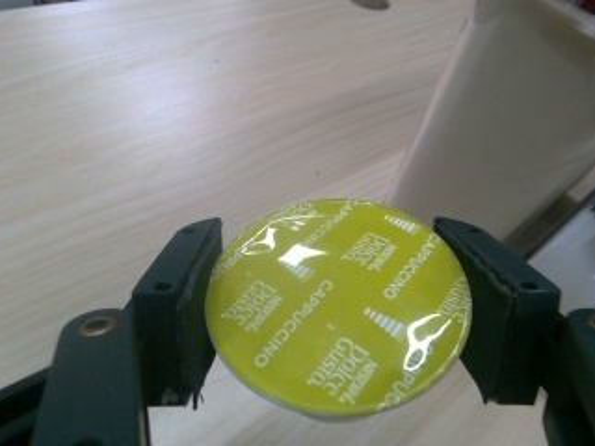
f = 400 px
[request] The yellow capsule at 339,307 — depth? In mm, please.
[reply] Around 73 millimeters.
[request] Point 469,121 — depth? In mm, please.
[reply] Around 157 millimeters.
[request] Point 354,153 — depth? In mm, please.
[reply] Around 278 millimeters.
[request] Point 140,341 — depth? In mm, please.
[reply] Around 67 millimeters.
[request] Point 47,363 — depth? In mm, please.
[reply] Around 160 millimeters.
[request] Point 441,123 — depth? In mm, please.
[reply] Around 171 millimeters.
